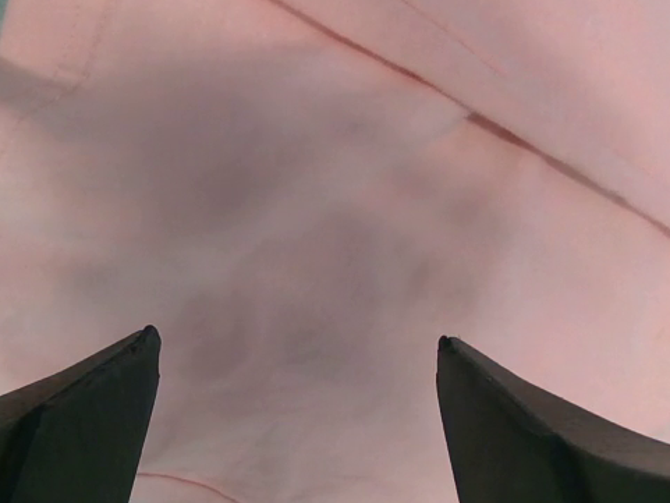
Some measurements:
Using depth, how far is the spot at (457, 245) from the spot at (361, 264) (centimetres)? around 4.0 centimetres
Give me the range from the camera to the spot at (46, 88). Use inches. around 6.2 inches
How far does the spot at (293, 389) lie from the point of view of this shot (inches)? around 8.4 inches
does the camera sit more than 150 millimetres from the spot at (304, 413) yes
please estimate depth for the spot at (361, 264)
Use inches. around 8.1 inches
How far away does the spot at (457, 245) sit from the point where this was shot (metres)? around 0.214 metres
